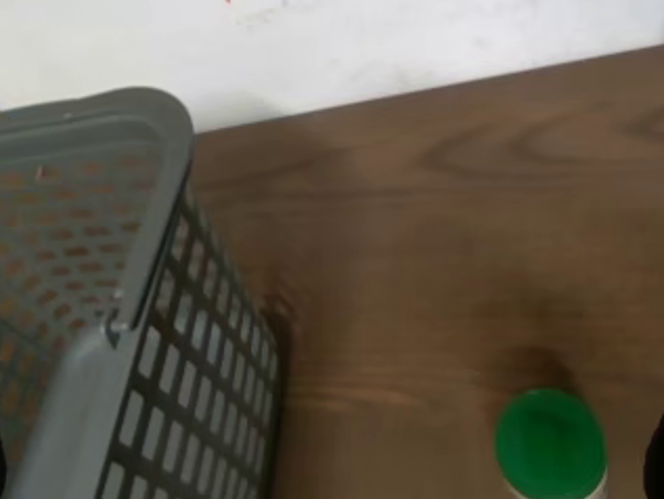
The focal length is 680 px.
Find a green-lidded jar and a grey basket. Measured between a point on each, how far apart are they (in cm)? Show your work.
Green-lidded jar: at (549, 432), depth ≈ 41.6 cm
Grey basket: at (9, 277), depth ≈ 57.8 cm
Gap in the image plane ≈ 41.3 cm
Depth gap = 57.8 − 41.6 = 16.2 cm
Distance = √(gap in the image plane² + depth gap²) = √(41.3² + 16.2²) = 44.4 cm
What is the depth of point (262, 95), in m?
0.773
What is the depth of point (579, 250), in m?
0.568
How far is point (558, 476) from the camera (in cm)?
40.4
